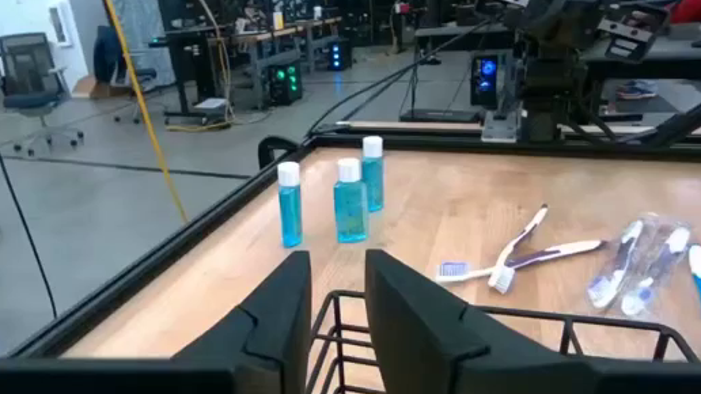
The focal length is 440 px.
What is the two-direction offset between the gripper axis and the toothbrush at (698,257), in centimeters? It's 34.3 centimeters right and 13.1 centimeters down in the gripper's frame.
